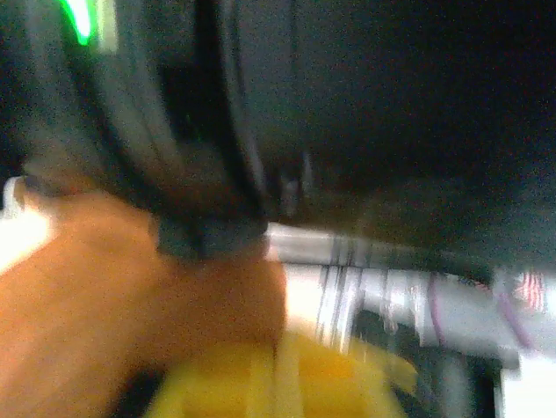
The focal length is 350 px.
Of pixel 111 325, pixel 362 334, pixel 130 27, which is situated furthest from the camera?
pixel 362 334

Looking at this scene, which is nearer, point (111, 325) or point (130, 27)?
point (130, 27)

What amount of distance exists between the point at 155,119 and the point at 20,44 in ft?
0.07

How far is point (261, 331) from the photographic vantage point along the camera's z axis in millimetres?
78

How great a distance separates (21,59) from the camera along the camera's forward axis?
0.151 feet

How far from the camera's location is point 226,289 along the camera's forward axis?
76 mm

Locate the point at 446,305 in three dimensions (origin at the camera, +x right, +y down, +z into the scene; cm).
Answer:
(18.1, 10.4, 37.1)

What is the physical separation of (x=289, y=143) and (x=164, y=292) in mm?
42

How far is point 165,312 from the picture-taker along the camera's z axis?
2.74 inches

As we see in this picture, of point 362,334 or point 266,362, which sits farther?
point 362,334

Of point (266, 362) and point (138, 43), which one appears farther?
point (266, 362)

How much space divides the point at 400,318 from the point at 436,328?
0.127 feet

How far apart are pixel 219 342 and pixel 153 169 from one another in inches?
1.61

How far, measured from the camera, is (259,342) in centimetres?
7.6

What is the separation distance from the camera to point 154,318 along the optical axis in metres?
0.07

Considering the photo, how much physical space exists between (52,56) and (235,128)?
0.02 metres

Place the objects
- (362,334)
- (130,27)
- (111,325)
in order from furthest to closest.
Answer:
(362,334), (111,325), (130,27)

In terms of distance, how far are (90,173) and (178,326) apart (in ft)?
0.12

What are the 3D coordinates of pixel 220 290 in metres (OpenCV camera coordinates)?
(-0.013, 0.018, 0.075)

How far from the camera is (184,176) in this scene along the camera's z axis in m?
0.05

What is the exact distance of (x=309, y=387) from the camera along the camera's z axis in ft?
0.21

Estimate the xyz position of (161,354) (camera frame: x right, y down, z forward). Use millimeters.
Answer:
(-23, 28, 67)

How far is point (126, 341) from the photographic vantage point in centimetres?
6.5
